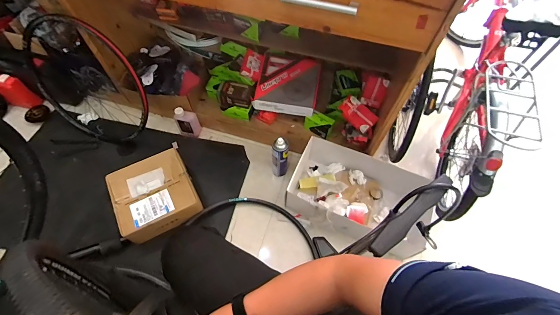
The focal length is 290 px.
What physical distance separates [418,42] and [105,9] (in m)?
1.24

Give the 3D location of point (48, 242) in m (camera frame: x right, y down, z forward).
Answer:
(-0.899, 0.329, 1.116)

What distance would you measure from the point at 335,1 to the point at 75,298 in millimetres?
995

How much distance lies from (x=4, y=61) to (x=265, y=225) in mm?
1477

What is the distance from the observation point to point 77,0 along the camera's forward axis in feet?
3.61

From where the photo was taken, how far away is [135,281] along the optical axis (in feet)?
3.19

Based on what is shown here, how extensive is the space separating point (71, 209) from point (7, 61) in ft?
2.67

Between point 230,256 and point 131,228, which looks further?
point 131,228

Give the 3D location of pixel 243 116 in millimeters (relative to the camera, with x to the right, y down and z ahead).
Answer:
(-160, -181, 1255)

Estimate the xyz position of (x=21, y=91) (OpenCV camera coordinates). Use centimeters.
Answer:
(-127.1, -32.4, 141.1)

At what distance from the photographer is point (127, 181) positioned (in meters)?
1.11

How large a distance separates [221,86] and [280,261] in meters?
0.77

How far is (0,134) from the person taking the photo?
838mm

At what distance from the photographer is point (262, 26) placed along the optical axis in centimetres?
113.8

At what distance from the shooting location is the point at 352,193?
120.5 cm

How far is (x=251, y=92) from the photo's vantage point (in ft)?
4.03

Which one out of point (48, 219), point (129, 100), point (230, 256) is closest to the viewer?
point (230, 256)

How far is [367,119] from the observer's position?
3.582 ft

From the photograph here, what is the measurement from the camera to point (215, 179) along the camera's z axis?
128.9cm

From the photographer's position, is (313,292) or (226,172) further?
(226,172)

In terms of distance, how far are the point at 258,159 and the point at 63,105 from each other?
39.17 inches

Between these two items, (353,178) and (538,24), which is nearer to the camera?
(538,24)

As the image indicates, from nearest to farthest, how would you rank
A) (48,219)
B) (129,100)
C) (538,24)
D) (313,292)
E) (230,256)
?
1. (313,292)
2. (230,256)
3. (538,24)
4. (48,219)
5. (129,100)
